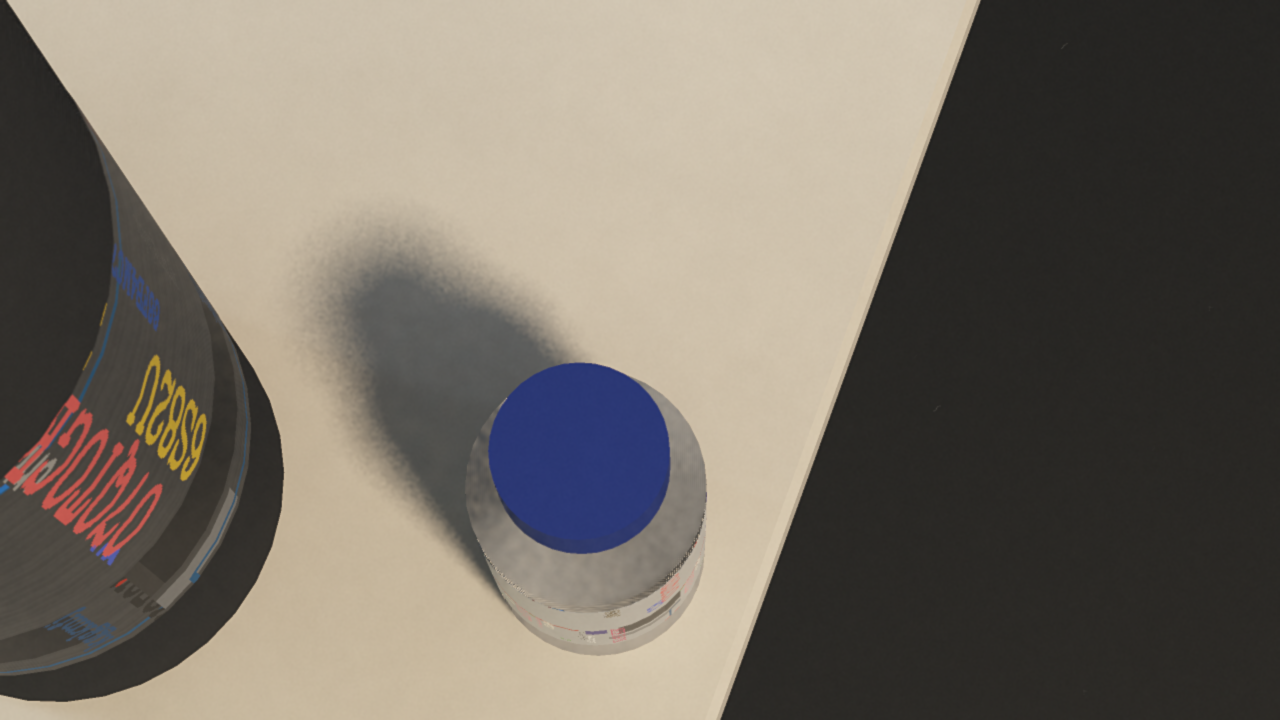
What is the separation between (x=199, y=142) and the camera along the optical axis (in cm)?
52.5

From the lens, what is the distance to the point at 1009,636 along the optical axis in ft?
4.268

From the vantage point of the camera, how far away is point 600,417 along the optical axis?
1.362 feet

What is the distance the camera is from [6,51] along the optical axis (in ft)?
1.000

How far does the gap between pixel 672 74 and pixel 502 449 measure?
0.455 ft

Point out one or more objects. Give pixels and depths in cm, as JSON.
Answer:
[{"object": "bottle", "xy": [590, 508], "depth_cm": 41.1}]

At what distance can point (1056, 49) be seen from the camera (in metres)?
1.383

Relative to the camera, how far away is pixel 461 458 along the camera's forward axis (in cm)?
50.7

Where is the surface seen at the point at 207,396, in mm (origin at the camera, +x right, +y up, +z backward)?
(-73, -6, -427)

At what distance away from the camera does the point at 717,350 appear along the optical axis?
51.2 cm

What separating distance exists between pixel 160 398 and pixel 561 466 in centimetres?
6.6

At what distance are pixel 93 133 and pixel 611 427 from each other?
0.326 feet

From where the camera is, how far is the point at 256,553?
492mm

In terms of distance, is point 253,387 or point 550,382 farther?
point 253,387

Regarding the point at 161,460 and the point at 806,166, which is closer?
the point at 161,460

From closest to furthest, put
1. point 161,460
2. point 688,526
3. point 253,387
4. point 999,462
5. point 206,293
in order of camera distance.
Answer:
point 161,460 < point 688,526 < point 253,387 < point 206,293 < point 999,462

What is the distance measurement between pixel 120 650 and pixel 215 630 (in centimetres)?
3.5

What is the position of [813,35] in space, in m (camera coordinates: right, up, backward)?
(0.037, 0.068, -0.529)
